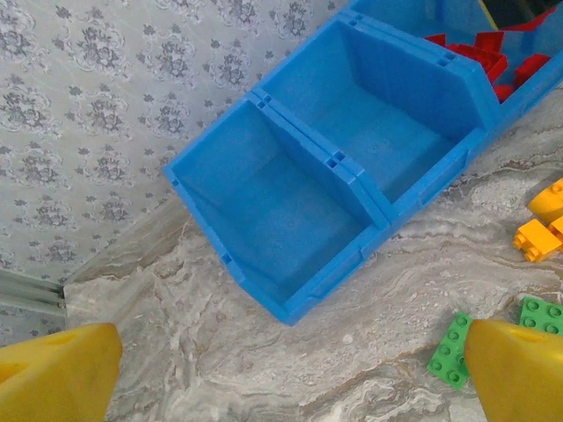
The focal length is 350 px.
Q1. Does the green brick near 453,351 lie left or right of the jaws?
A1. Right

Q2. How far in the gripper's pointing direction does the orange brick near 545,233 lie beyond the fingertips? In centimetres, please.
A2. 21.3 centimetres

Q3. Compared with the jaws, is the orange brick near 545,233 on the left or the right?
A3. Right

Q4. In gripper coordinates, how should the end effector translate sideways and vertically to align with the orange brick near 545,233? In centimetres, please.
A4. Right: 23.9 centimetres, down: 8.4 centimetres

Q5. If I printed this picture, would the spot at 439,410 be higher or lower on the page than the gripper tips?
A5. Lower

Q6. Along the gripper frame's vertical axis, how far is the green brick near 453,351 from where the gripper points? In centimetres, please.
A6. Down: 18.2 centimetres

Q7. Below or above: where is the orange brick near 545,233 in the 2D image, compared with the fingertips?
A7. Above

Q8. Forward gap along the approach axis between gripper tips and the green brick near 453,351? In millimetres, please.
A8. 163 millimetres

